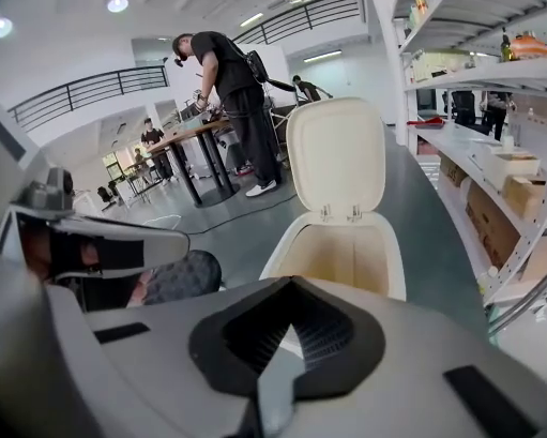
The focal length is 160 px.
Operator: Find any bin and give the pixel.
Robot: (315, 251)
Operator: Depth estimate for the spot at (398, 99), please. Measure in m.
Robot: Relative to the camera, the spot at (398, 99) sits at a depth of 1.23 m.
